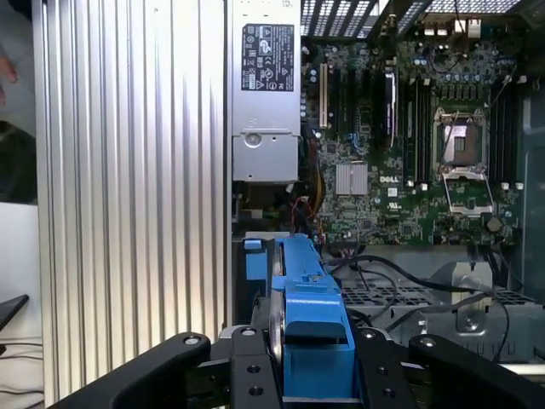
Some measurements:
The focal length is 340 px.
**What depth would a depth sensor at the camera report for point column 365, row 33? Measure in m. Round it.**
0.46

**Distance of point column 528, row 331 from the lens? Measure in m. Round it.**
0.40

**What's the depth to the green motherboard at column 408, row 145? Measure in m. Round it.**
0.48

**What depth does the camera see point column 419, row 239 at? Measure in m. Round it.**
0.49

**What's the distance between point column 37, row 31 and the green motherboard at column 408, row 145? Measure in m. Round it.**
0.58

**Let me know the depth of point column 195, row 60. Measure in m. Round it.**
0.50

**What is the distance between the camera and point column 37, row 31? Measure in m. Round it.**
0.50

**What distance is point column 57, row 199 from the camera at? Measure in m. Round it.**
0.51

